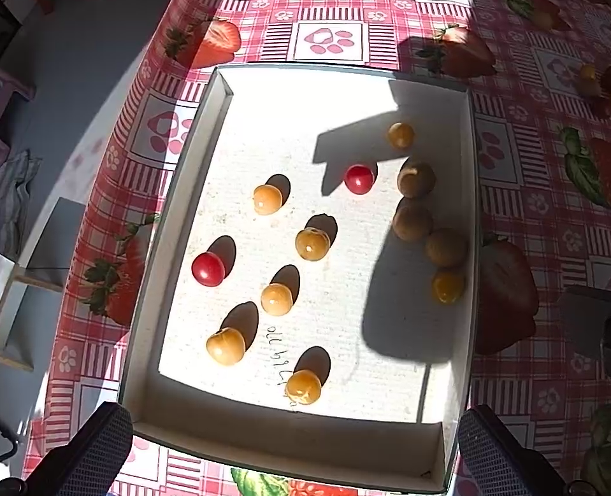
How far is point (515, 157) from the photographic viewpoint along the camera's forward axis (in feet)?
0.933

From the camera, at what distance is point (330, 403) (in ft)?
0.750

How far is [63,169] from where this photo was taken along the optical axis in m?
1.029

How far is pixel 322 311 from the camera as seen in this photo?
0.250 m

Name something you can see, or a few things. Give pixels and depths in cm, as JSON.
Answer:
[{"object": "white tray", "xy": [290, 444], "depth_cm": 22.2}]

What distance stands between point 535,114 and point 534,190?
0.278 ft

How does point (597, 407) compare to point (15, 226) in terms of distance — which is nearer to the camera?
point (597, 407)

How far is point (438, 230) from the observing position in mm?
246

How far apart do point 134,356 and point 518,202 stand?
0.296 meters

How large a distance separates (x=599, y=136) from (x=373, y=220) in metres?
0.252

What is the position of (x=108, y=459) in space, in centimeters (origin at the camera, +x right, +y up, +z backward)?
(-5.3, -5.5, -8.4)

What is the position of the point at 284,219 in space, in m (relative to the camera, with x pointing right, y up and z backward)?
(-0.015, 0.020, -0.275)

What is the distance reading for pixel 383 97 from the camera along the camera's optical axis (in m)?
0.301

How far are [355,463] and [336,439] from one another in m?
0.020

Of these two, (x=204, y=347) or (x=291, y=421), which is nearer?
(x=291, y=421)

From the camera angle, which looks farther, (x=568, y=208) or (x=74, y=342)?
(x=568, y=208)

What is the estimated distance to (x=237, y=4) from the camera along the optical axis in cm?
37.7

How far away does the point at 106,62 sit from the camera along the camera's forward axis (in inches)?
46.55
